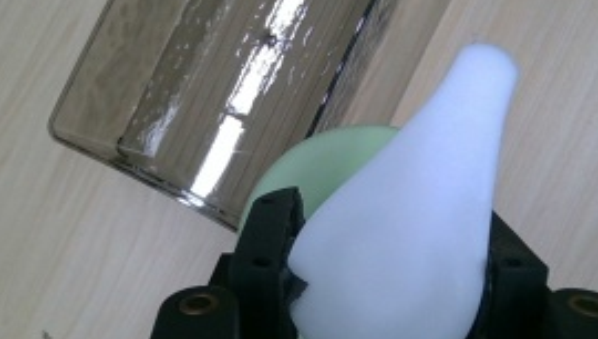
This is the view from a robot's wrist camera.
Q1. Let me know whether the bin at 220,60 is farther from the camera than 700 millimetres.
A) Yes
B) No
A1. B) No

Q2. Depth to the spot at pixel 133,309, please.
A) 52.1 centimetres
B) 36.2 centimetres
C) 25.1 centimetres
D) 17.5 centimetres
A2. B) 36.2 centimetres

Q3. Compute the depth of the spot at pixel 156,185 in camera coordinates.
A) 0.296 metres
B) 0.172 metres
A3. A) 0.296 metres

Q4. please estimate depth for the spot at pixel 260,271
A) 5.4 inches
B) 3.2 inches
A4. B) 3.2 inches

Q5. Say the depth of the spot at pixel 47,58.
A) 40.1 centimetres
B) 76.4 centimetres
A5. A) 40.1 centimetres

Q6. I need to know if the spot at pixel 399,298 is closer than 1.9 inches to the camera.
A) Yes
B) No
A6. B) No

